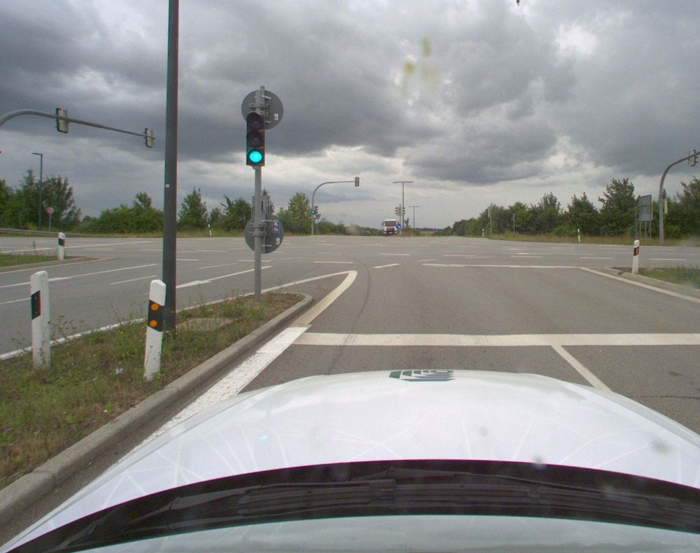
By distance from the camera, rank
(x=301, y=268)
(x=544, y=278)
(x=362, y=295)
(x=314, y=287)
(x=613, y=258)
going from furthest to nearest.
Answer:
1. (x=613, y=258)
2. (x=301, y=268)
3. (x=544, y=278)
4. (x=314, y=287)
5. (x=362, y=295)

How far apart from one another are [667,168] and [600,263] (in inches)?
695

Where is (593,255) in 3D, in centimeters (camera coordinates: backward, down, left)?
(-1679, -86, -1135)

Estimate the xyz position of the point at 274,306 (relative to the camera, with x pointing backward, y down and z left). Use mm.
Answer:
(-6908, 458, 1179)

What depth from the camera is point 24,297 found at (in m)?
9.64

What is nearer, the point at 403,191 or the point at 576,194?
the point at 576,194

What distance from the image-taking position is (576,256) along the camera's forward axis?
641 inches

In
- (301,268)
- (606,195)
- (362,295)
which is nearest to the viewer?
(362,295)

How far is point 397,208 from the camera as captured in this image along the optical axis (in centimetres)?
4309

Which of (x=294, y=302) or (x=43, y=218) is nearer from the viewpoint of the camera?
(x=294, y=302)

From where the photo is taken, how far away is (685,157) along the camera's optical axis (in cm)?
2150

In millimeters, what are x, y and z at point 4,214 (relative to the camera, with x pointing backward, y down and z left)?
(-44247, -6428, 33084)

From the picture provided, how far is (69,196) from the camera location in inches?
1741

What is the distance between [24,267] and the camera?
14.3m

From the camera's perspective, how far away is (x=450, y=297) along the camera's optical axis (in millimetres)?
7883

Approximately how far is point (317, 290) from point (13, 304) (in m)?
5.55

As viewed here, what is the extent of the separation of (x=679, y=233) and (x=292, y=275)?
36694mm

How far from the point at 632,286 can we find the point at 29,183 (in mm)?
52197

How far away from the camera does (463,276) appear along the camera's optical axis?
10.9 m

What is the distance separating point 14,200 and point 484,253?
48031 mm

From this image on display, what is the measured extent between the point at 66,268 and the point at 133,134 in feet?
35.7

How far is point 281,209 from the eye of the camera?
49.0 meters

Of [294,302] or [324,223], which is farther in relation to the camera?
[324,223]
